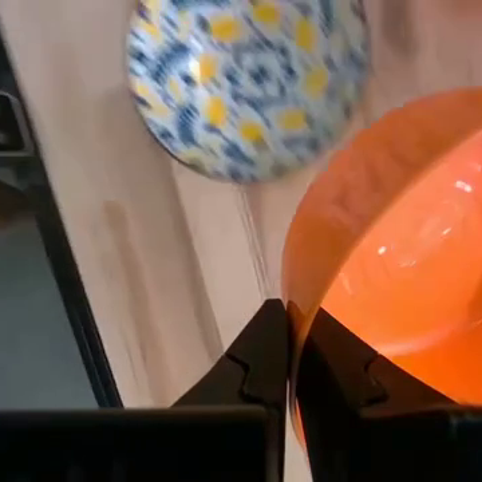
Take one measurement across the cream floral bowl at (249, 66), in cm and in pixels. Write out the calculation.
Physical span: about 12.9 cm
Edges: (133, 91), (359, 91)
Span in pixels = 359 - 133 = 226 px
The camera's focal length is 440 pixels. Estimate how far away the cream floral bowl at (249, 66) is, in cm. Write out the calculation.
Distance from the camera = focal length * physical span / span in pixels = 440 * 12.9 / 226 = 25.1 cm
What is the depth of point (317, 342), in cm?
8.0
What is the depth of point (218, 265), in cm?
29.8
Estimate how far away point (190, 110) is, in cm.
25.5
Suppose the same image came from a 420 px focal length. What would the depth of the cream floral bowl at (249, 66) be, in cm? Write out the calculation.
Distance from the camera = focal length * physical span / span in pixels = 420 * 12.9 / 226 = 24.0 cm
